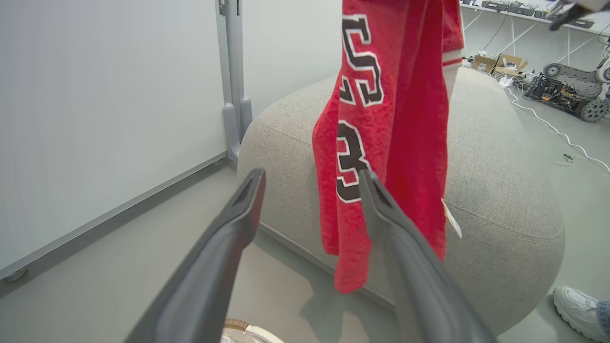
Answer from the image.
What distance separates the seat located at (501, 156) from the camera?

Approximately 14.6 inches

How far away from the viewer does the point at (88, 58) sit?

Approximately 15.2 inches

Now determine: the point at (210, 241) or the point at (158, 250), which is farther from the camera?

The point at (158, 250)

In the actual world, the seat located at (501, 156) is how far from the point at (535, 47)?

Approximately 118.7 inches

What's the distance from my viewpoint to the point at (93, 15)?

Approximately 14.5 inches

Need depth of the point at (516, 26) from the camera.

Approximately 91.3 inches

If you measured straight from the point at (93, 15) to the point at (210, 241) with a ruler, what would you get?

Approximately 20.6 inches

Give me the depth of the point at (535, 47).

Approximately 89.1 inches

